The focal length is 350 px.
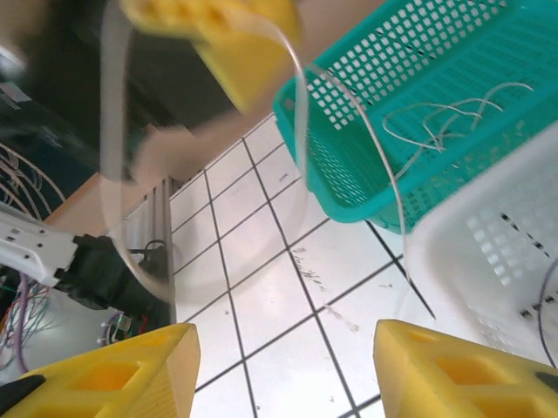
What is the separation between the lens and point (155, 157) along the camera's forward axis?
737 mm

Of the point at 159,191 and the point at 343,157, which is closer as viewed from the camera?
the point at 343,157

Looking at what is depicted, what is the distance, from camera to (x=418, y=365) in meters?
0.07

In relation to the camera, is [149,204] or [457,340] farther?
[149,204]

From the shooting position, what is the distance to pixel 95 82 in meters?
0.13

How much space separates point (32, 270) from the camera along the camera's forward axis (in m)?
0.41

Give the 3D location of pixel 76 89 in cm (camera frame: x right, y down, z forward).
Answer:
(-7.6, -4.6, 12.8)

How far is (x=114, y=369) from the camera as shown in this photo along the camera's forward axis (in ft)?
0.23

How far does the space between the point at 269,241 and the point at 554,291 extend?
30.3 cm

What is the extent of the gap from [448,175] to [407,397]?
231 millimetres

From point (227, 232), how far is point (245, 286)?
4.35 inches

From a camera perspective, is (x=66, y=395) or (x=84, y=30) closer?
(x=66, y=395)

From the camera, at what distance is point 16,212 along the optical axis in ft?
1.38

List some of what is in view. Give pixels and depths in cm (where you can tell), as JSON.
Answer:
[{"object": "teal basket", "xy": [349, 165], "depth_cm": 43.4}, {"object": "white cable", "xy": [298, 113]}]

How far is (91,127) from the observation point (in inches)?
5.33

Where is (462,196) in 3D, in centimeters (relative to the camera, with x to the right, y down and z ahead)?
(11.9, -1.1, 22.2)

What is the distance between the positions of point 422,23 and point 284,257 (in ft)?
1.10

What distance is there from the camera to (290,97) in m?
0.44
